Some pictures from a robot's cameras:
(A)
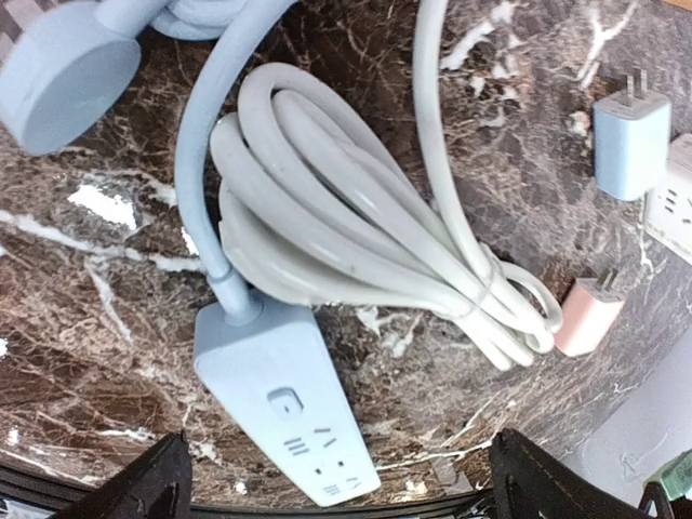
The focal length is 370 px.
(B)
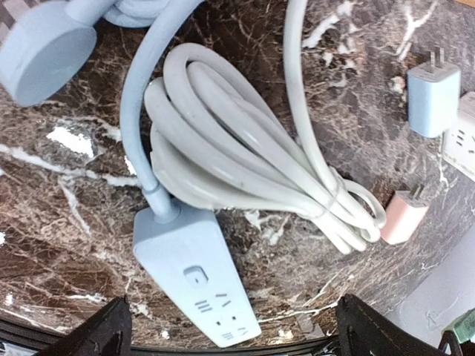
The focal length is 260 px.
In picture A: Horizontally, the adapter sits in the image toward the right.
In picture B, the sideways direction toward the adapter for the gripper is right.
